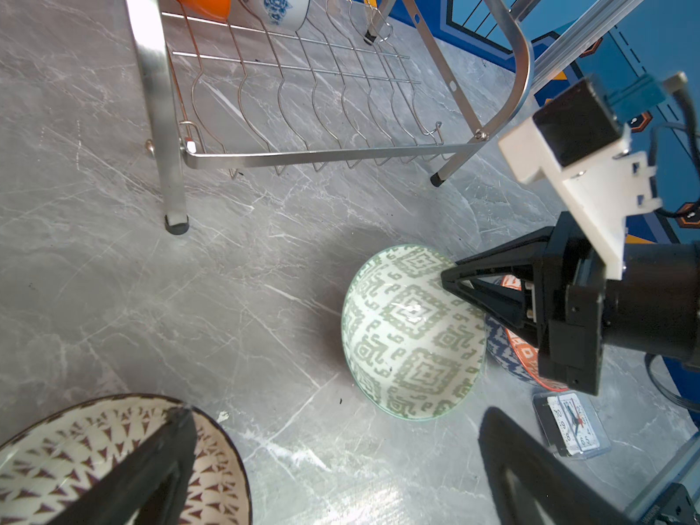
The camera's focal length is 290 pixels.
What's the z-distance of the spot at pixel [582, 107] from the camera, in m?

0.138m from the camera.

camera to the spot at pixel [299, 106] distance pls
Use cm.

The camera is 32.4cm from the spot at pixel [299, 106].

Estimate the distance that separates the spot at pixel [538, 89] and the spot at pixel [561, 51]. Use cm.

roughly 7.8cm

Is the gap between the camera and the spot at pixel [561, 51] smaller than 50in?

yes

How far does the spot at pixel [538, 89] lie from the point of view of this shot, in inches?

I'd say 28.8in.

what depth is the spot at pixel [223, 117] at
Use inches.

Depth: 10.7in.

